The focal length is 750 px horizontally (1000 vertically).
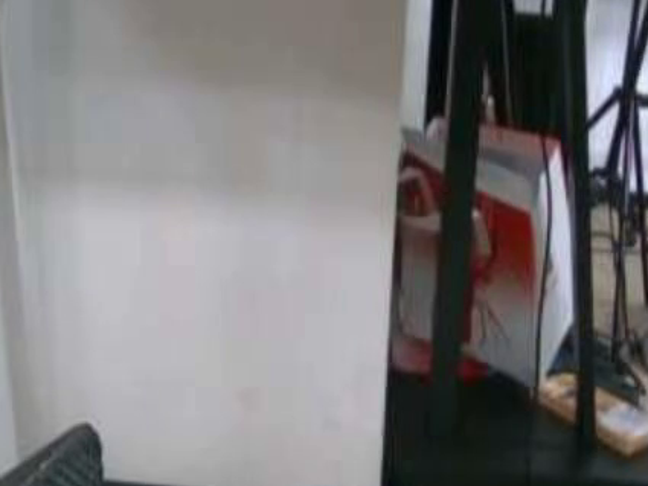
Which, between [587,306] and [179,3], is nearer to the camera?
[179,3]

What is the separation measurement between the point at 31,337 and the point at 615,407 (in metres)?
0.818

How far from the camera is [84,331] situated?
2.970 ft

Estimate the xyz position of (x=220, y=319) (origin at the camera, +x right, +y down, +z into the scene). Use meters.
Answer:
(-0.122, 0.071, 0.890)

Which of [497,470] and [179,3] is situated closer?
[179,3]

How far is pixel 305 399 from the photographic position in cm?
90.2

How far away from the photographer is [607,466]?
98.5 cm

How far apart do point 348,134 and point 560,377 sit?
20.72 inches

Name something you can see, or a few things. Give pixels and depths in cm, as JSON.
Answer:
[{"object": "black rolling stand", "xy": [525, 459], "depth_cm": 98.8}]

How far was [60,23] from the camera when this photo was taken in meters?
0.841

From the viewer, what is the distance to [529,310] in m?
1.050

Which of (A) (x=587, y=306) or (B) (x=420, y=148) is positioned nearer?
(A) (x=587, y=306)

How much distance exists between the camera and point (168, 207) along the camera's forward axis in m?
0.870

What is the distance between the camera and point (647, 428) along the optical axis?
40.90 inches

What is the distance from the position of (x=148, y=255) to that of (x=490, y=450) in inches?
19.53

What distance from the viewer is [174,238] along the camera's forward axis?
0.877 meters

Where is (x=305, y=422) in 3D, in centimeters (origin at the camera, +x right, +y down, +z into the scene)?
(-2.0, 16.9, 90.7)

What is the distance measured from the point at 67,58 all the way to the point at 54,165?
0.093 meters
